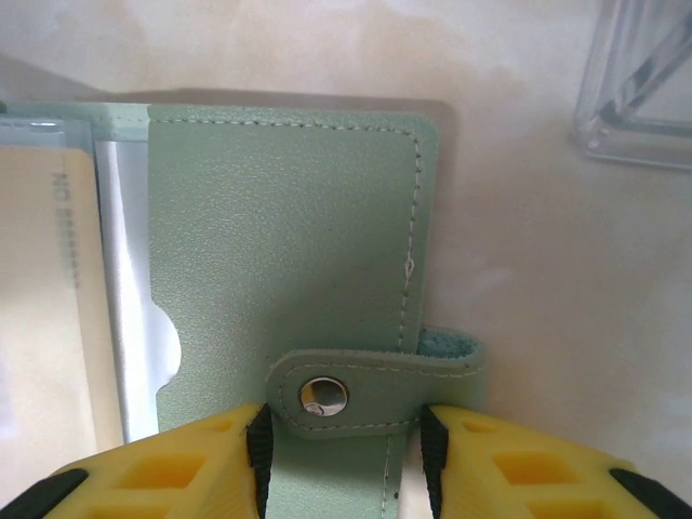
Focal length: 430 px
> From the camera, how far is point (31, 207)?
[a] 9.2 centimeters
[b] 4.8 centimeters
a
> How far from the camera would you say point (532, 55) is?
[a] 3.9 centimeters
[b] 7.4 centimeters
b
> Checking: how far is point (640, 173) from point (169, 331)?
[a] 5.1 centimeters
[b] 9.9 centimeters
b
